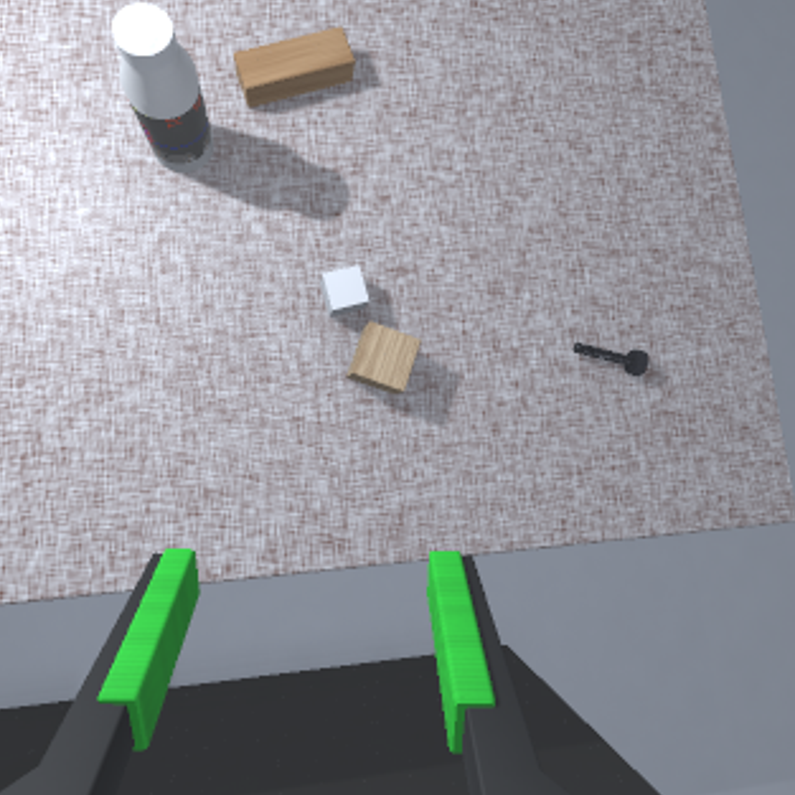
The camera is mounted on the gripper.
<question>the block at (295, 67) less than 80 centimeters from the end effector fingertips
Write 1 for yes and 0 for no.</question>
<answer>1</answer>
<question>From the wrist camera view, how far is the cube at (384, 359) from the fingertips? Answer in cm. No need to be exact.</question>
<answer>24 centimeters</answer>
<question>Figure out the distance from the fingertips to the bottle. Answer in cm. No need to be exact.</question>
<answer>28 centimeters</answer>
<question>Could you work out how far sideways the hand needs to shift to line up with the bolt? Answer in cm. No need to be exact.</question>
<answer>20 centimeters right</answer>
